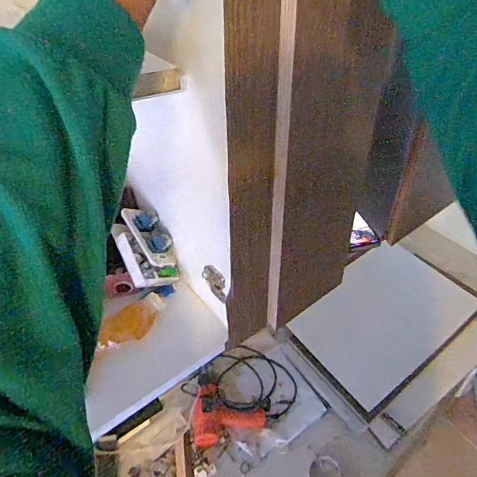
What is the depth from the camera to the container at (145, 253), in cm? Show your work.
Opposite edges: (128, 208), (161, 286)
True size across the line of sight ≈ 13.8 cm
Apparent size = √((161 - 128)² + (286 - 208)²) = 85 px
Focal length ≈ 380 px
Depth = focal length · true size / apparent size = 380 · 13.8 / 85 = 61.7 cm
